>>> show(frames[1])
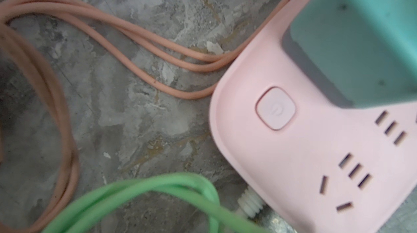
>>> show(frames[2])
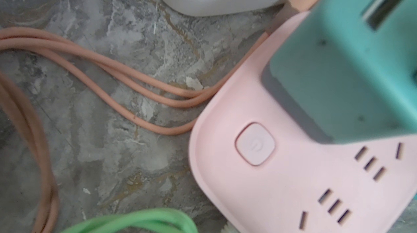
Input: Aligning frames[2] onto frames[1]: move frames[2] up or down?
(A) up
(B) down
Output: (A)
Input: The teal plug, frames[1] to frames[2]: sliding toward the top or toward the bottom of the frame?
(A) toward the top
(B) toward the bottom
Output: (B)
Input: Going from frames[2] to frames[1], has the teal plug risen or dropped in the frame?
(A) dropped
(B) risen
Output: (B)
